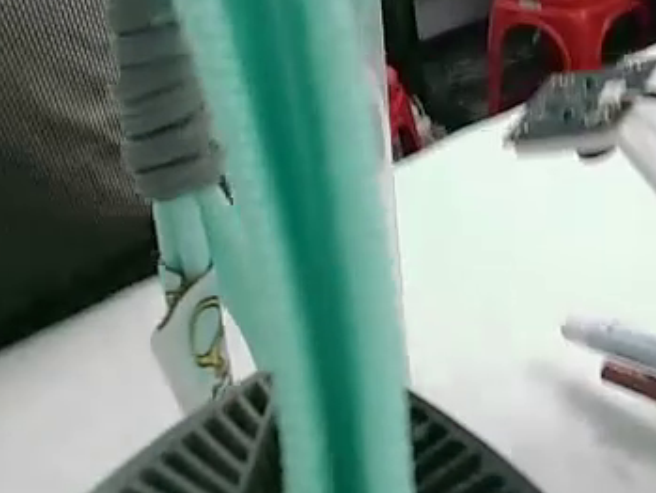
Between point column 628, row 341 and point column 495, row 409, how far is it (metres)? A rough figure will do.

about 0.06 metres

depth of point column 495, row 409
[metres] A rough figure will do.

about 0.36 metres

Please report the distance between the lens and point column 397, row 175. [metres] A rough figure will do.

about 0.55 metres

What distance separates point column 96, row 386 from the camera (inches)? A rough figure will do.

about 16 inches

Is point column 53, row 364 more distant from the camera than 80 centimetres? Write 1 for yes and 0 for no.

0

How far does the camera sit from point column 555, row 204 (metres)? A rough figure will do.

about 0.49 metres

